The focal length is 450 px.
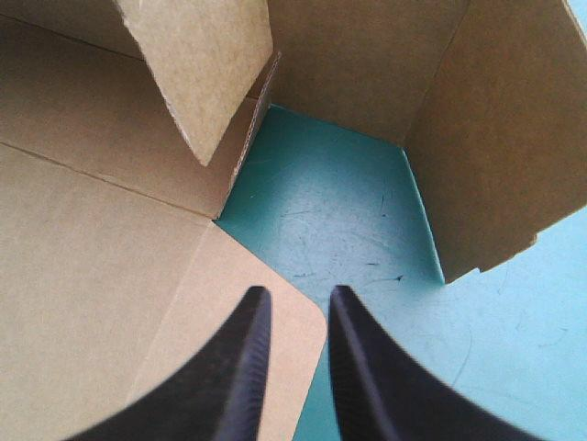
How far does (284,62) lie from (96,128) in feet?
0.48

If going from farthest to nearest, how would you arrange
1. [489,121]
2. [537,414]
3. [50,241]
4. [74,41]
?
[74,41] → [50,241] → [537,414] → [489,121]

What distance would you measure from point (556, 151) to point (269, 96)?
19.0 centimetres

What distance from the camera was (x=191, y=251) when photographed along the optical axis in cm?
29.8

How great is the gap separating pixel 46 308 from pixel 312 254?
170 mm

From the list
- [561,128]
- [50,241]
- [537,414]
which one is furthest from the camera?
[50,241]

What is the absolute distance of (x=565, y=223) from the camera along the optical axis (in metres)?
0.30

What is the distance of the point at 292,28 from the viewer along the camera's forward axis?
0.26 metres

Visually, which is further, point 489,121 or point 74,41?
point 74,41

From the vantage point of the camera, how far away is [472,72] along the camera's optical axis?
0.22m

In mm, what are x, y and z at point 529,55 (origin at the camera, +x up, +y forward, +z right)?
(57, 182, 94)

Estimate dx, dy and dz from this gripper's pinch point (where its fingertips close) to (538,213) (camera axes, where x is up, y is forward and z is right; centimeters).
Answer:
(2.6, 6.8, 10.1)

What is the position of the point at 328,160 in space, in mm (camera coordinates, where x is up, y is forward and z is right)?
(27, 320, 26)

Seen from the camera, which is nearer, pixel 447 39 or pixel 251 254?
pixel 447 39

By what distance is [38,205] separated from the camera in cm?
30.9

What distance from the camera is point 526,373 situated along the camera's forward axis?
272 millimetres

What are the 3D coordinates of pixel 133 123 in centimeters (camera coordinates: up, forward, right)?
(5.5, 33.0, -11.5)

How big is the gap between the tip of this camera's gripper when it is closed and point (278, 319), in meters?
0.17

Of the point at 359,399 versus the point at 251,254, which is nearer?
the point at 359,399

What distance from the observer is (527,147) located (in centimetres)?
19.1

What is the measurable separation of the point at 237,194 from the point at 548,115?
0.20 metres

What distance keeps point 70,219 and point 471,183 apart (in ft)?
0.83

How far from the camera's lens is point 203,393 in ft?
0.24

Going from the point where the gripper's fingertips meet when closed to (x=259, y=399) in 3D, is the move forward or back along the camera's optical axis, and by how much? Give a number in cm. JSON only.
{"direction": "back", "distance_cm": 2.5}

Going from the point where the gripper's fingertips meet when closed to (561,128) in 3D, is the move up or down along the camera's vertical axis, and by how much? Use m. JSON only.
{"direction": "up", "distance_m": 0.059}

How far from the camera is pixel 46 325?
28.3 cm

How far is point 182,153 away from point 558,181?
233mm
